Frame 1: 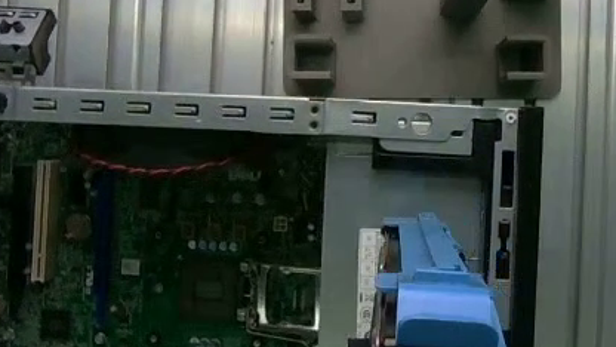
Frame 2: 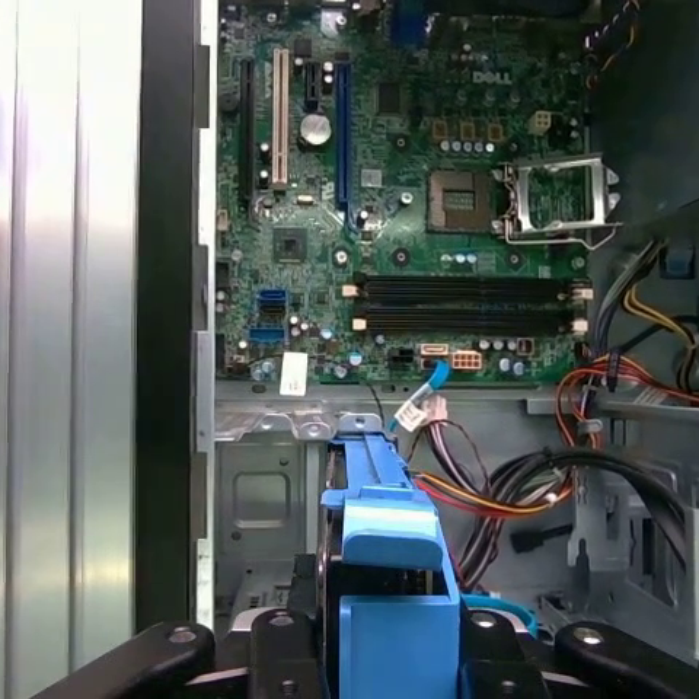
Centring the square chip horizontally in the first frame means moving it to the right.
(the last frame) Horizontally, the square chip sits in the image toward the right.
